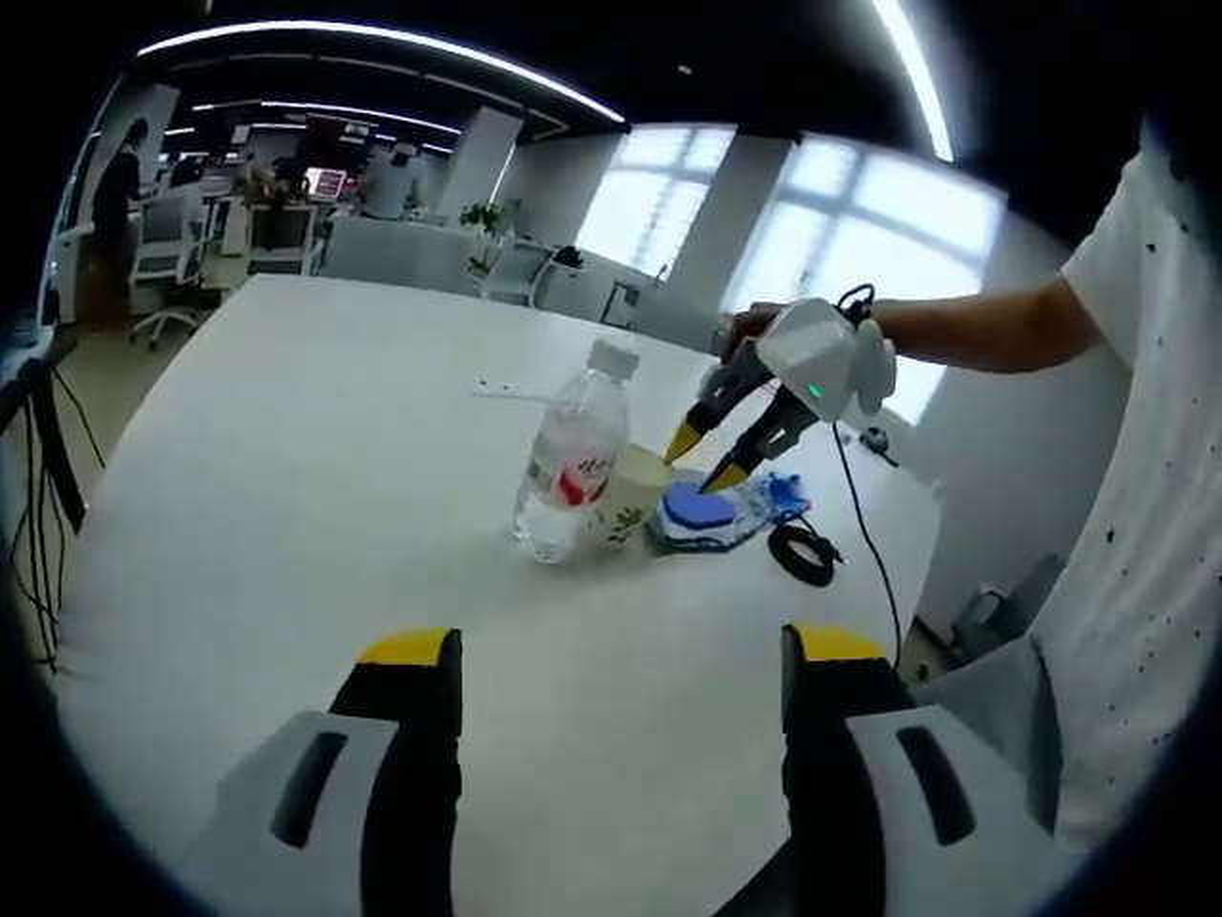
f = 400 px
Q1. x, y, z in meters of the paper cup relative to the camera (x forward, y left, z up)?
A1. [0.319, -0.012, -0.023]

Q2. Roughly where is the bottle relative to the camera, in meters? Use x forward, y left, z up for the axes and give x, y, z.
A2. [0.260, 0.026, 0.015]

